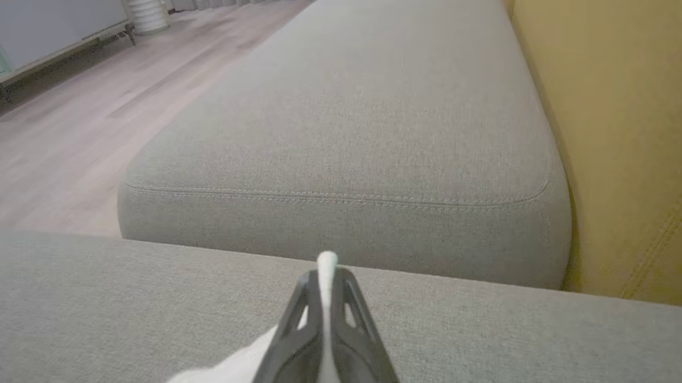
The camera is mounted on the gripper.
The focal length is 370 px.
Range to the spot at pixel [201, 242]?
About 17.0 inches.

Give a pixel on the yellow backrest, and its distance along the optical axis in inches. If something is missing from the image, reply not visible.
[668, 101], 10.9 inches

